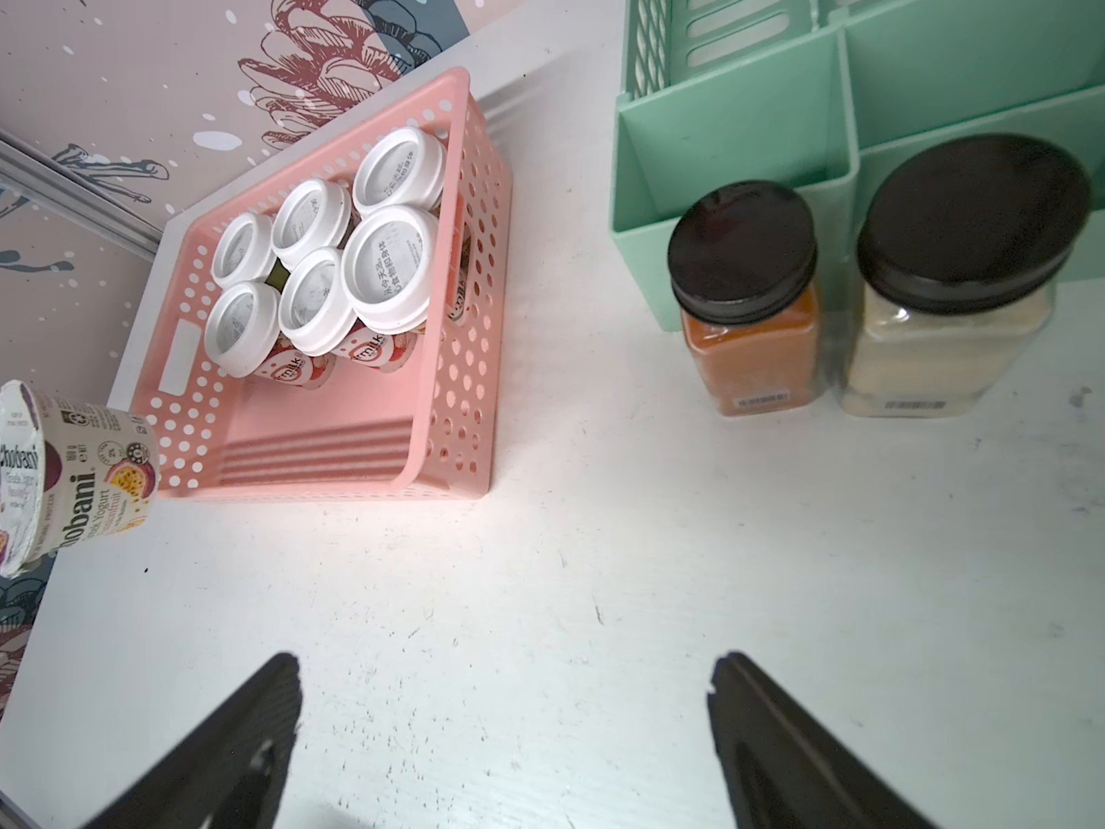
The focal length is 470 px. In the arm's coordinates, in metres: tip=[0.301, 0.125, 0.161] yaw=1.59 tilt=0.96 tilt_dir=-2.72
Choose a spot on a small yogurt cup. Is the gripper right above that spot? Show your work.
Small yogurt cup: pixel (402, 168)
Where the gripper would land: (665, 644)
Error right in the picture ≈ -0.122 m
Error up in the picture ≈ 0.270 m
Picture right, in the arm's axes = (cos(yaw), sin(yaw)) = (cos(1.59), sin(1.59)) = (-0.019, 1.000)
Picture up, in the arm's axes = (-sin(yaw), cos(yaw)) = (-1.000, -0.019)
Move = error right × picture right + error up × picture up = -0.122 × (-0.019, 1.000) + 0.270 × (-1.000, -0.019) = (-0.268, -0.127) m
Target = tip + move = (0.301, 0.125) + (-0.268, -0.127) = (0.033, -0.002) m
Length of the move = √((-0.268)² + (-0.127)²) = 0.297 m
Lined up (within 0.02 m)? 0.297 ≥ 0.02, so no
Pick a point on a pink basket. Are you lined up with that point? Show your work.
Pink basket: pixel (375, 436)
Where the gripper would land: (665, 644)
Error right in the picture ≈ -0.196 m
Error up in the picture ≈ 0.128 m
Picture right, in the arm's axes = (cos(yaw), sin(yaw)) = (cos(1.59), sin(1.59)) = (-0.019, 1.000)
Picture up, in the arm's axes = (-sin(yaw), cos(yaw)) = (-1.000, -0.019)
Move = error right × picture right + error up × picture up = -0.196 × (-0.019, 1.000) + 0.128 × (-1.000, -0.019) = (-0.124, -0.198) m
Target = tip + move = (0.301, 0.125) + (-0.124, -0.198) = (0.177, -0.073) m
Length of the move = √((-0.124)² + (-0.198)²) = 0.234 m
Lined up (within 0.02 m)? 0.234 ≥ 0.02, so no
